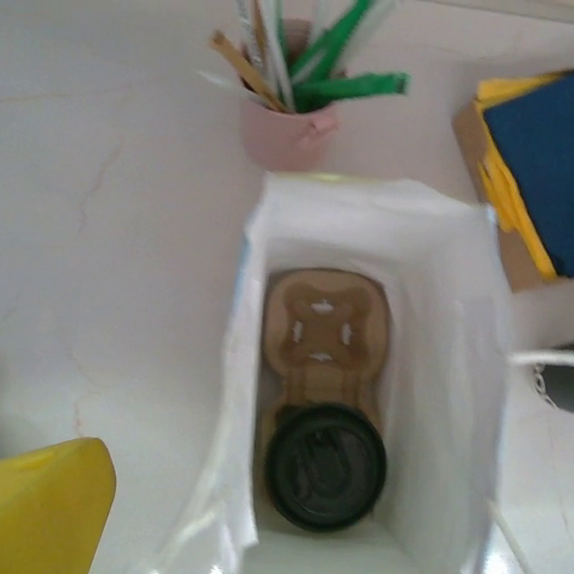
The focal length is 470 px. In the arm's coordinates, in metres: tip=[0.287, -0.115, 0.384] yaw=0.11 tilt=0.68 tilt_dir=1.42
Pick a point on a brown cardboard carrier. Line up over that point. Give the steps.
Brown cardboard carrier: at (322, 329)
Going straight down, the gripper lands at: (273, 401)
Gap right in the picture ≈ 0.049 m
Gap up in the picture ≈ 0.067 m
Picture right, in the arm's axes = (cos(yaw), sin(yaw)) = (cos(0.11), sin(0.11)) = (0.994, 0.110)
Picture up, in the arm's axes = (-sin(yaw), cos(yaw)) = (-0.110, 0.994)
Move = gap right · picture right + gap up · picture up = 0.049 · (0.994, 0.110) + 0.067 · (-0.110, 0.994) = (0.041, 0.072) m
Goal = tip + move = (0.287, -0.115) + (0.041, 0.072) = (0.328, -0.043) m
Length of the move = √(0.041² + 0.072²) = 0.083 m
Lined up before the move (within 0.02 m)? 0.083 ≥ 0.02, so no
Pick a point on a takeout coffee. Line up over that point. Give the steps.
Takeout coffee: at (324, 466)
Going straight down, the gripper lands at: (273, 401)
Gap right in the picture ≈ 0.032 m
Gap up in the picture ≈ -0.043 m
Picture right, in the arm's axes = (cos(yaw), sin(yaw)) = (cos(0.11), sin(0.11)) = (0.994, 0.110)
Picture up, in the arm's axes = (-sin(yaw), cos(yaw)) = (-0.110, 0.994)
Move = gap right · picture right + gap up · picture up = 0.032 · (0.994, 0.110) + (-0.043) · (-0.110, 0.994) = (0.037, -0.039) m
Goal = tip + move = (0.287, -0.115) + (0.037, -0.039) = (0.324, -0.154) m
Length of the move = √(0.037² + (-0.039)²) = 0.054 m
Lined up before the move (within 0.02 m)? 0.054 ≥ 0.02, so no
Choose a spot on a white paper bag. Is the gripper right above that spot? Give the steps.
White paper bag: at (453, 359)
Going straight down, the gripper lands at: (273, 401)
Gap right in the picture ≈ 0.096 m
Gap up in the picture ≈ 0.028 m
Picture right, in the arm's axes = (cos(yaw), sin(yaw)) = (cos(0.11), sin(0.11)) = (0.994, 0.110)
Picture up, in the arm's axes = (-sin(yaw), cos(yaw)) = (-0.110, 0.994)
Move = gap right · picture right + gap up · picture up = 0.096 · (0.994, 0.110) + 0.028 · (-0.110, 0.994) = (0.092, 0.038) m
Goal = tip + move = (0.287, -0.115) + (0.092, 0.038) = (0.379, -0.077) m
Length of the move = √(0.092² + 0.038²) = 0.100 m
Lined up (within 0.02 m)? 0.100 ≥ 0.02, so no
